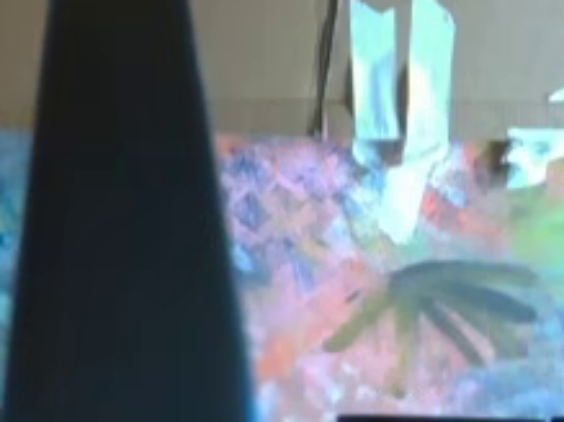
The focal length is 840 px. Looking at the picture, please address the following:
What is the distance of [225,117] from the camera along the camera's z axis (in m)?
1.00

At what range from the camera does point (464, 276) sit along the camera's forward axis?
3.895 feet

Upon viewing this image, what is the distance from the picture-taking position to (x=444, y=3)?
3.203 feet

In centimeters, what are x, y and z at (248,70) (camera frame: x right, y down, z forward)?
(-4.2, -16.3, 97.5)

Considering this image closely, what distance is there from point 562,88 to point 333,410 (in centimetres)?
55.8

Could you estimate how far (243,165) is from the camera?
1045mm

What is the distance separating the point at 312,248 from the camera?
1128 mm

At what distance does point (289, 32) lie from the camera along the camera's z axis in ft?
3.15

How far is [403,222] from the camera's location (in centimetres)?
112.6

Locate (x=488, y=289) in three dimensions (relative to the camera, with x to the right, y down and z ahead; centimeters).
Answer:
(26.7, 10.3, 120.7)

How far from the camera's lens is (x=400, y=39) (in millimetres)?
989

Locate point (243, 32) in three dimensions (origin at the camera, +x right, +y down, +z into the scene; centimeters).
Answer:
(-4.6, -20.3, 94.9)

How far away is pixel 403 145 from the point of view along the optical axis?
1065 mm

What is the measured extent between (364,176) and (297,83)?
0.16 metres
